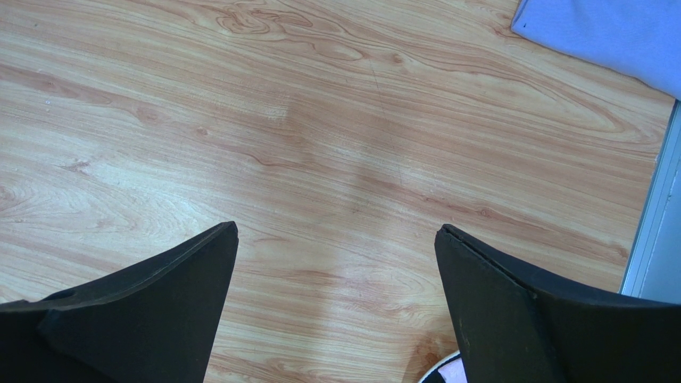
Relative to the camera, the flat pale lavender t-shirt @ <608, 32> sits at a depth of 292 mm.
The horizontal offset in the image from the tool tip to the flat pale lavender t-shirt @ <608, 32> is 234 mm right.
